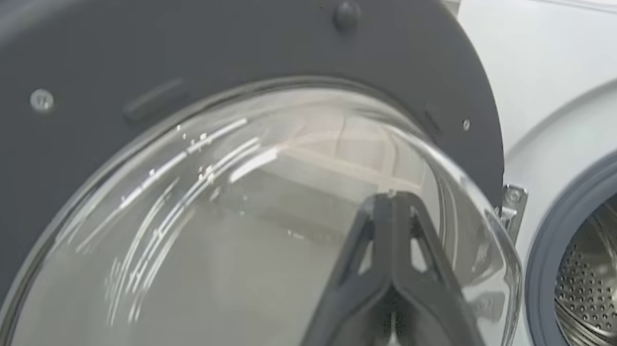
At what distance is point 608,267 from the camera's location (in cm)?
73.0

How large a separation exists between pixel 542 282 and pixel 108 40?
0.475 metres

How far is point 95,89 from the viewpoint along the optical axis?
128 millimetres

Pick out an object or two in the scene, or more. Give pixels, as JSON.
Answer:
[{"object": "black-rimmed round glass door", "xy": [95, 3]}]

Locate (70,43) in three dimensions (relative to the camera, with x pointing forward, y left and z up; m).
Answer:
(0.123, 0.054, 0.030)

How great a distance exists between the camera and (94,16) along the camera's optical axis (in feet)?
0.406

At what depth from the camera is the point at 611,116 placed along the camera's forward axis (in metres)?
0.418

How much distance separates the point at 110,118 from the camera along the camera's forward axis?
0.431 ft

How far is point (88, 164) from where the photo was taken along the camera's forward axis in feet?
0.441

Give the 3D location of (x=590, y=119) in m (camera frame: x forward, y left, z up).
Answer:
(0.431, -0.269, 0.051)

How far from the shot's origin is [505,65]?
1.517 feet

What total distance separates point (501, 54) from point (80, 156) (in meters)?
0.428

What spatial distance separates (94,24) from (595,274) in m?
0.820

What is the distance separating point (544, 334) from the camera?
49.6cm
